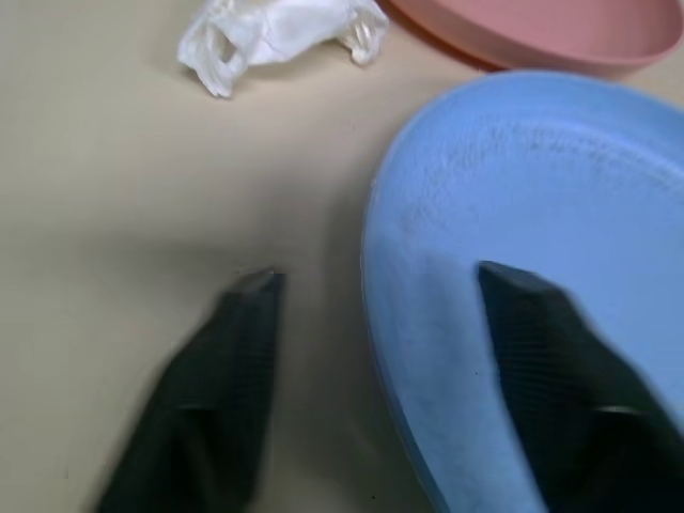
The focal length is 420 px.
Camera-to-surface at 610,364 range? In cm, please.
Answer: 6.5 centimetres
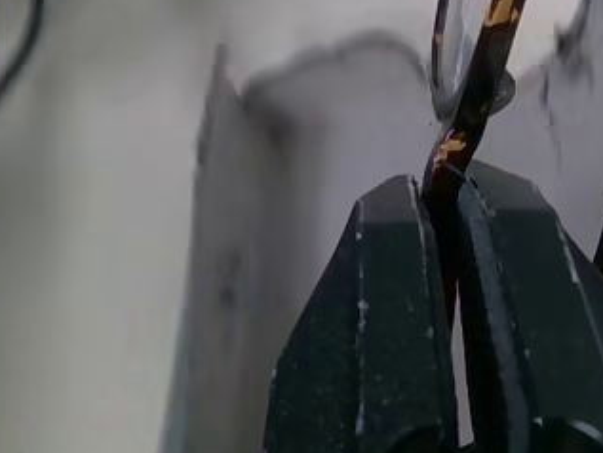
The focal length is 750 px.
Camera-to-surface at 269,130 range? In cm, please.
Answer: 24.2 centimetres
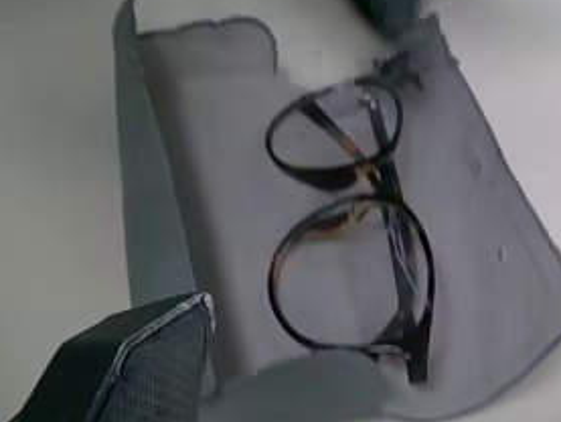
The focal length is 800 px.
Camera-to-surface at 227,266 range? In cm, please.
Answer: 25.4 centimetres
